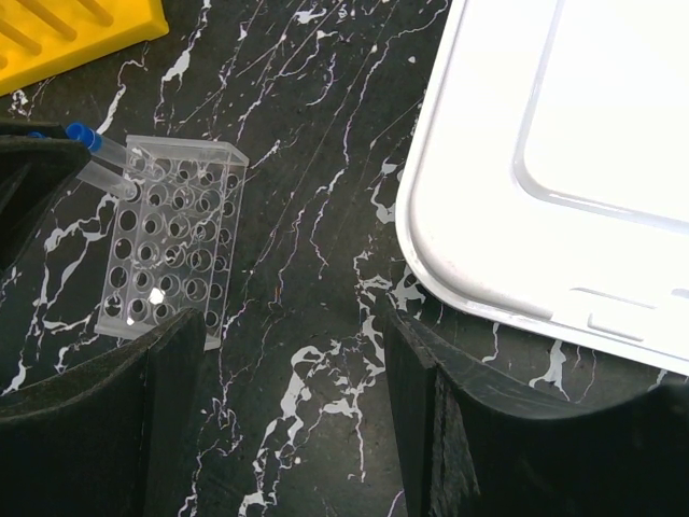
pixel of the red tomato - Red tomato not found
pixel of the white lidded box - (612, 140)
